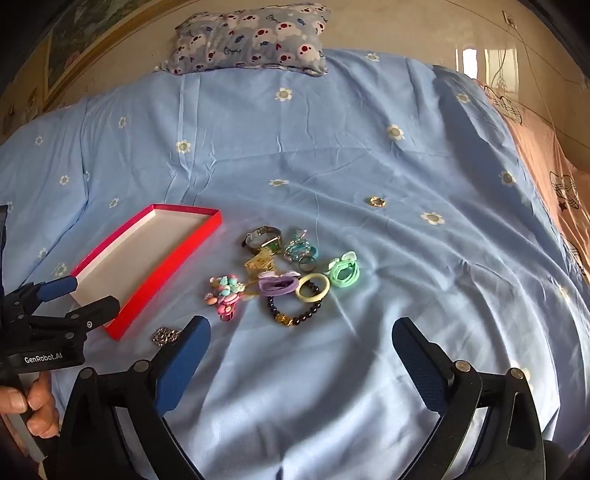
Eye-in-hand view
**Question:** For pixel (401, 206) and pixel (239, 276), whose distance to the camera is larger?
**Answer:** pixel (401, 206)

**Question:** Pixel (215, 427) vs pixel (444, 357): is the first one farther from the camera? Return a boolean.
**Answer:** true

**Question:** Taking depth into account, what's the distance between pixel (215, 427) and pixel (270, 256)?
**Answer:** about 19.2 centimetres

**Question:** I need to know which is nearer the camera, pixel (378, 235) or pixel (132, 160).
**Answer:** pixel (378, 235)

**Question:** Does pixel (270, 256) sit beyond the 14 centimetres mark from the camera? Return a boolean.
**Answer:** true

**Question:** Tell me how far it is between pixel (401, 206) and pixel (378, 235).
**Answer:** about 12.7 centimetres

